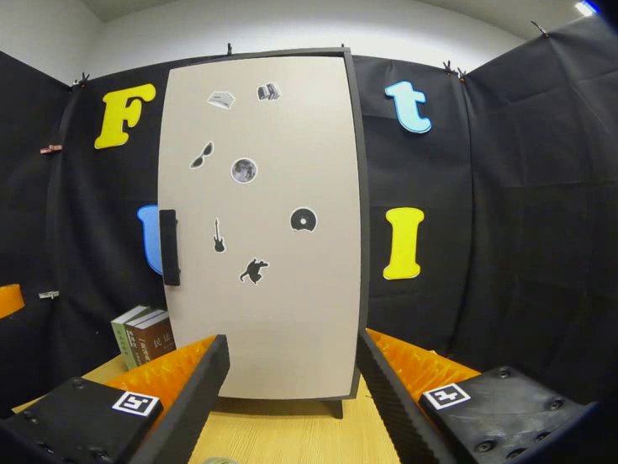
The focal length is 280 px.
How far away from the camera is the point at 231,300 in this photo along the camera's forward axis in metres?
0.397

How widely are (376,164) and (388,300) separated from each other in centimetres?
54.9

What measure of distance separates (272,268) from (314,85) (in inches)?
13.35

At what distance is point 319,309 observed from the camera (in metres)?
0.412

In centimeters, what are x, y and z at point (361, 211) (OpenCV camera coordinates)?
(8.1, -3.4, 40.4)

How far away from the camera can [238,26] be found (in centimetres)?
90.2

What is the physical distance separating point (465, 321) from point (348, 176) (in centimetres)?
94.9

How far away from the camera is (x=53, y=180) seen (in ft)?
2.138

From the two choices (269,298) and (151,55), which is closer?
(269,298)

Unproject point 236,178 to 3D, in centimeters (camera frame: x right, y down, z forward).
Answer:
(-10.7, -9.0, 38.2)

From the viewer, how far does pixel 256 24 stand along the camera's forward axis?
92.8 cm

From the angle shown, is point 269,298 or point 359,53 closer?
point 269,298

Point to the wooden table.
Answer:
(291, 451)

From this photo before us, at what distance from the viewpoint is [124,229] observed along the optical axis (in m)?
0.779

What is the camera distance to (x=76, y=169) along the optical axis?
710mm

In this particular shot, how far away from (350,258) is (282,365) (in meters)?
0.242

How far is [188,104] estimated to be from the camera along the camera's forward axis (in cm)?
36.1
